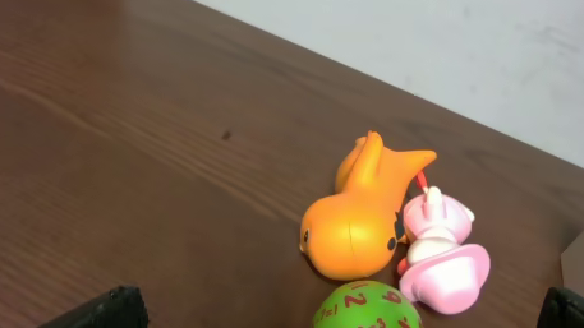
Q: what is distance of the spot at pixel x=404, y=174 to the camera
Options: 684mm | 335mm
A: 335mm
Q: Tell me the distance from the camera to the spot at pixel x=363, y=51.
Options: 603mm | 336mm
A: 603mm
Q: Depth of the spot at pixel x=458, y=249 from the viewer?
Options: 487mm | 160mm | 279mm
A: 279mm
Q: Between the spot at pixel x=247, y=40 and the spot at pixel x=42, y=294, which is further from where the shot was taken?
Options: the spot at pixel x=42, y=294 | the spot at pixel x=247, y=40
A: the spot at pixel x=247, y=40
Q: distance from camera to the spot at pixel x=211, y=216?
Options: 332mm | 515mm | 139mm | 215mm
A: 332mm
